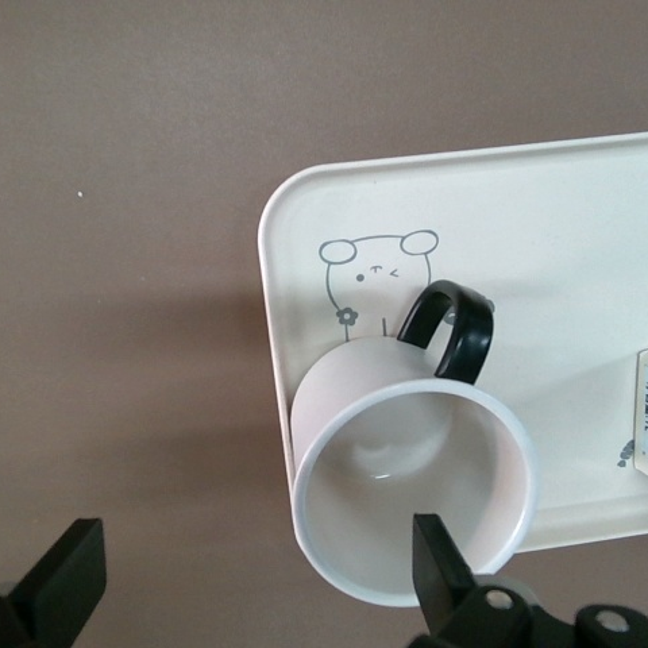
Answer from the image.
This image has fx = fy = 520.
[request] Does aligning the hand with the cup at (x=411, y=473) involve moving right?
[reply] Yes.
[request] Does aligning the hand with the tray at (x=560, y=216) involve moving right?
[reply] Yes.
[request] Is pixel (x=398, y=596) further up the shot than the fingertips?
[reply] No.
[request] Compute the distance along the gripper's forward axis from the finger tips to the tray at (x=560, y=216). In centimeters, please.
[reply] The tray at (x=560, y=216): 11 cm.
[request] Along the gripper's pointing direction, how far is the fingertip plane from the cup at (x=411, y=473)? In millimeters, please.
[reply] Approx. 117 mm.
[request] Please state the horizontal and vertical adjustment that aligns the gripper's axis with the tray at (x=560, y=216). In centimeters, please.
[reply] Move the gripper 14 cm to the right and 11 cm up.
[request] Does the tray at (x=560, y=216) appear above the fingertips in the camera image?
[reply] Yes.
